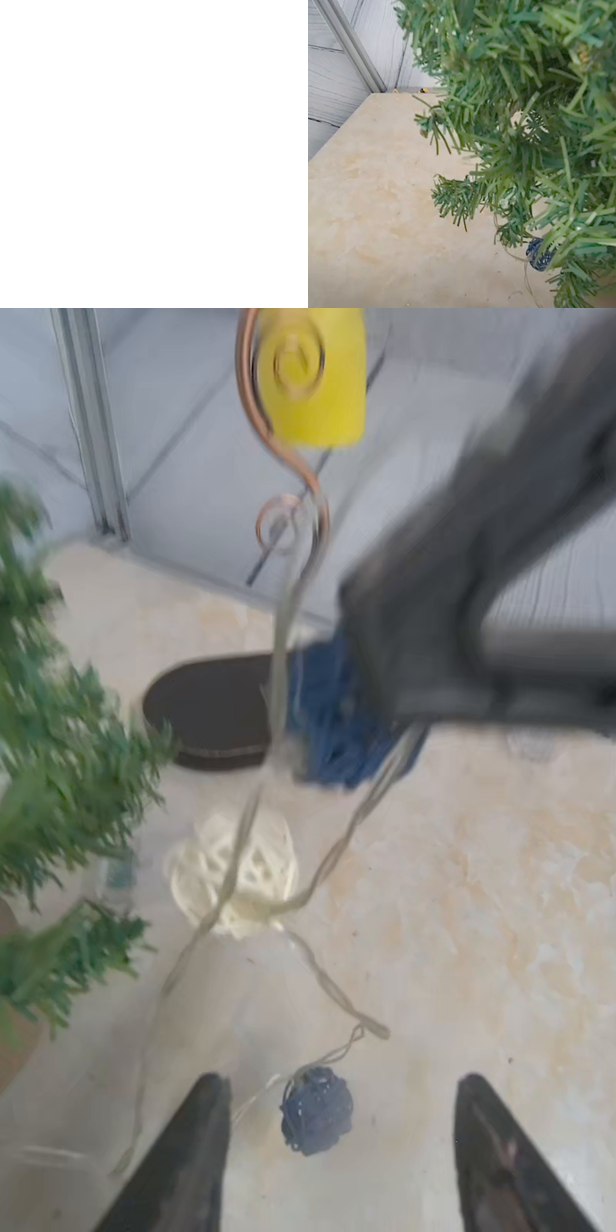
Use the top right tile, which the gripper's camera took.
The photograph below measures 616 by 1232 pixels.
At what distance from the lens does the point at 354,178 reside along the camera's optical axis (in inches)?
26.60

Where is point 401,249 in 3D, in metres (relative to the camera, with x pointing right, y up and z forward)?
(-0.080, -0.123, 0.506)

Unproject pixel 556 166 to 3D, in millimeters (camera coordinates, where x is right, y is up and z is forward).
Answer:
(43, -6, 170)

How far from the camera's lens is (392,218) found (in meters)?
0.560

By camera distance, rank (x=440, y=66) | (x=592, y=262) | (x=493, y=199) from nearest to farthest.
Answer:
(x=440, y=66) < (x=592, y=262) < (x=493, y=199)

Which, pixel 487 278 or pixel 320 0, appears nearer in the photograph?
pixel 487 278

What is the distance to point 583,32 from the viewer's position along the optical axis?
126 mm

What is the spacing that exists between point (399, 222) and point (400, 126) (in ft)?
0.786

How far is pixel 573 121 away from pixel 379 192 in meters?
0.501

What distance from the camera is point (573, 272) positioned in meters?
0.197

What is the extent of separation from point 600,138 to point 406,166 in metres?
0.513

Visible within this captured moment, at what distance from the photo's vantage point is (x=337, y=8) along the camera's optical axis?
2.704ft

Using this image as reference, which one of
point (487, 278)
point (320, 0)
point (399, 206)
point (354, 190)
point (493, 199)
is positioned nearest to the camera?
point (493, 199)

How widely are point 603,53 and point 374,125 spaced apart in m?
0.689

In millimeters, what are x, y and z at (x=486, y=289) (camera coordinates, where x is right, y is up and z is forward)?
(28, -144, 410)

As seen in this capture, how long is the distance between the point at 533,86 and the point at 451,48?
0.036 meters

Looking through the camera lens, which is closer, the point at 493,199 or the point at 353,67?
the point at 493,199

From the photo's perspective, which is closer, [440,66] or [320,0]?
[440,66]

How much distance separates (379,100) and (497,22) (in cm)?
73.0

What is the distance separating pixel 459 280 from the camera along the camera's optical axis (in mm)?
432

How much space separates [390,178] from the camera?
63.4 centimetres

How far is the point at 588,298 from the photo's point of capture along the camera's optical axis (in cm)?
20.7

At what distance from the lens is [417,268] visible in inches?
18.54
